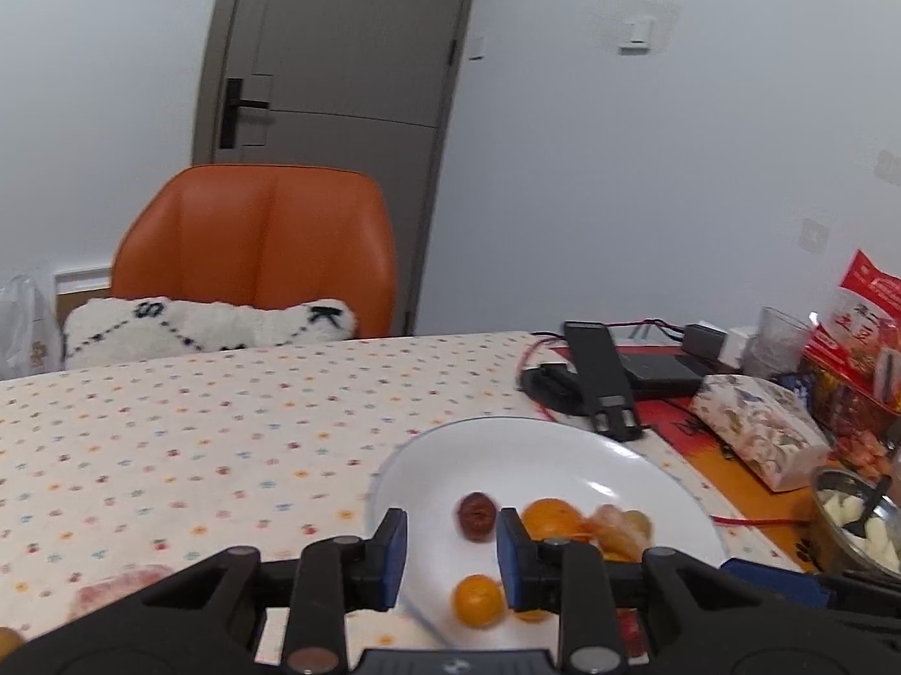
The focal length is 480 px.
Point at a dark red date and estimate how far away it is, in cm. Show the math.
Position in the image: (476, 516)
Edge pixels: (470, 540), (480, 492)
Span in pixels = sqrt((480 - 470)^2 + (540 - 492)^2) = 49 px
Real span ≈ 2.9 cm
Distance from the camera = focal length * real span / span in pixels = 480 * 2.9 / 49 = 28.4 cm
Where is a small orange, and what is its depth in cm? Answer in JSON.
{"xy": [476, 600], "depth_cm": 21.7}
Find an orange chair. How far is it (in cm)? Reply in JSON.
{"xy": [261, 251], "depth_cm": 72.1}
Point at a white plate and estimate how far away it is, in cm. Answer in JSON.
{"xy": [525, 445], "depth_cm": 32.9}
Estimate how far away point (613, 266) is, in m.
1.063
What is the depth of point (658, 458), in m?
0.395
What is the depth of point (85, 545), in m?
0.208
